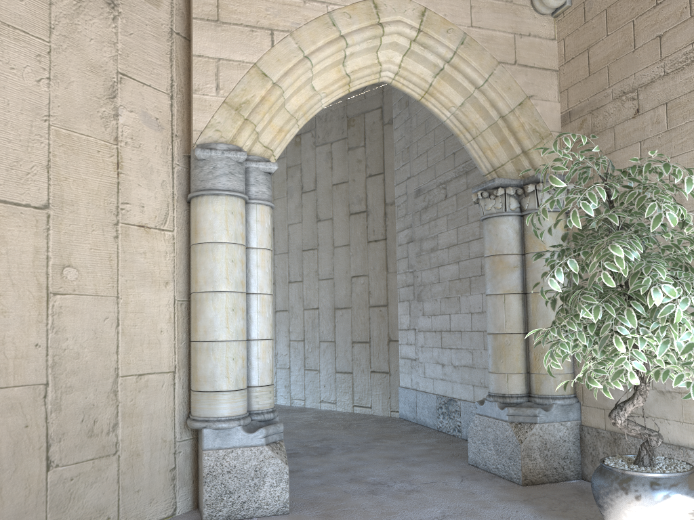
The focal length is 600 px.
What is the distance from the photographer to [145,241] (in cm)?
277

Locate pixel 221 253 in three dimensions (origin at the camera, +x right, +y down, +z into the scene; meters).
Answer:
(-0.59, -0.16, 2.83)

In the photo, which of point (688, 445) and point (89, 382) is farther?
point (688, 445)

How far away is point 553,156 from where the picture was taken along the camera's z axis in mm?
3531

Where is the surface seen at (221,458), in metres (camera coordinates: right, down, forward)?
(-0.58, 0.78, 2.76)

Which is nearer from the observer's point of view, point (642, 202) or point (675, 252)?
point (642, 202)

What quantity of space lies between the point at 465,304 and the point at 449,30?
2.05 m

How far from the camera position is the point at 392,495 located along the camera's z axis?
10.2ft

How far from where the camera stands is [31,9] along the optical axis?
234cm

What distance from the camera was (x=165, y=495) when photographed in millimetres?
2794

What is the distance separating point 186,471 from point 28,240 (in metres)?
1.32

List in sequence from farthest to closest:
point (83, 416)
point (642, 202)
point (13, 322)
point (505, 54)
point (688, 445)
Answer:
point (505, 54) > point (688, 445) > point (83, 416) > point (13, 322) > point (642, 202)

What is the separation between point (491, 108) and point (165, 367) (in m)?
2.31

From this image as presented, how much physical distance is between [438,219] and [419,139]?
86 cm

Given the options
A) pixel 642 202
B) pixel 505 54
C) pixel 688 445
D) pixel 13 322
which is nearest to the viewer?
pixel 642 202

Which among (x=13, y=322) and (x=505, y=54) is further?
(x=505, y=54)

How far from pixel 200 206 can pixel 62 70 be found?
80 cm

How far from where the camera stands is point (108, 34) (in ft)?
8.70

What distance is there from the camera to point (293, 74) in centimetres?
306

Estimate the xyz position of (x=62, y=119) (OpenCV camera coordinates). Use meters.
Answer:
(-1.15, -0.68, 2.43)

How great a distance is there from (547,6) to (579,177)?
4.64ft

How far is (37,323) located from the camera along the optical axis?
2296mm

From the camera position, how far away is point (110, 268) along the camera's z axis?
8.52 ft
